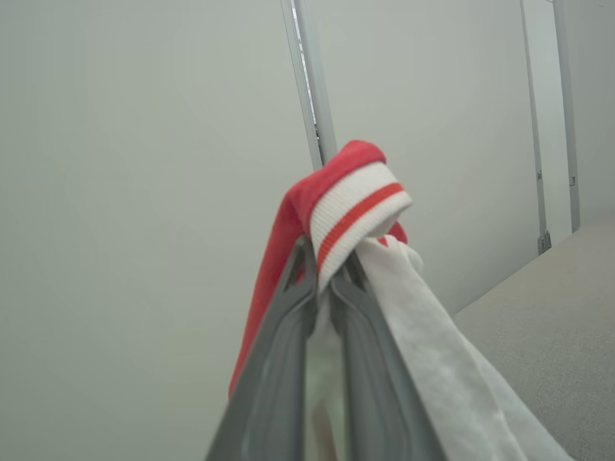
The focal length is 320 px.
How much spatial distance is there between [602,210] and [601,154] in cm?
22.0

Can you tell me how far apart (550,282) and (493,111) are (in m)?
0.73

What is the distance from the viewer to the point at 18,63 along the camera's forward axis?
45.6cm

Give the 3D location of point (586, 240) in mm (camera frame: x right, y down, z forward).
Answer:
(749, 28, 762)

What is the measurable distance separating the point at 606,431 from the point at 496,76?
1153 mm

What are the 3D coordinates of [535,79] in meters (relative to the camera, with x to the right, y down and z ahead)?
(0.961, -0.638, 1.198)

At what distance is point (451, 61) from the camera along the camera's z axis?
932 mm

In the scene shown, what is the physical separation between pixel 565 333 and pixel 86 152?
803 millimetres

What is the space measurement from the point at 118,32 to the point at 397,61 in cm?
65.4

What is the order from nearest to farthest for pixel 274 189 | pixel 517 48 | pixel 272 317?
pixel 272 317, pixel 274 189, pixel 517 48

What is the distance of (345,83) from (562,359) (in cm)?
69.4

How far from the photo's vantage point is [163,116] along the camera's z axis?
0.56 meters

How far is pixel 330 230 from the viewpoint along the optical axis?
84 millimetres

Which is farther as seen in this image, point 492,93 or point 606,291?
point 492,93

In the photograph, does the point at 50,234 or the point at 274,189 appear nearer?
the point at 50,234

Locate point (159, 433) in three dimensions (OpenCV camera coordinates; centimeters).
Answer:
(-26.9, 37.1, 58.9)

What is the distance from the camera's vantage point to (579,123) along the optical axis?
1098 mm

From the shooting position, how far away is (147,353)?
571mm

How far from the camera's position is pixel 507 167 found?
113.0 centimetres

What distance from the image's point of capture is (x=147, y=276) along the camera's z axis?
0.56m

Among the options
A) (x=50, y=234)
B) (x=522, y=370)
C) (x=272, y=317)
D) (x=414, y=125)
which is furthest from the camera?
(x=414, y=125)

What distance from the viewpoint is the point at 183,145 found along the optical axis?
0.58 metres

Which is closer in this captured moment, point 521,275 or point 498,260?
point 521,275
